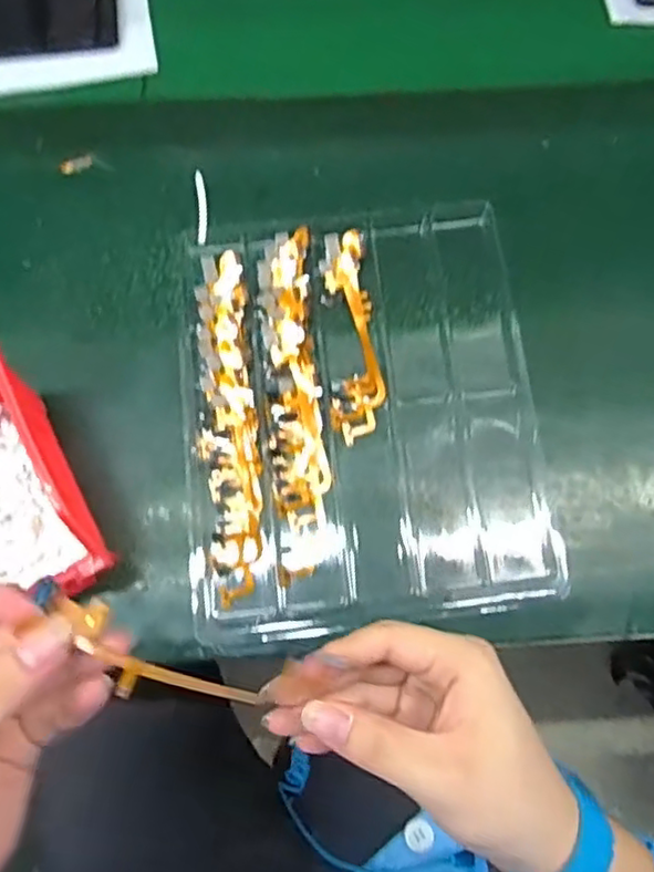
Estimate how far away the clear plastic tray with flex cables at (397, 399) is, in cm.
44.1
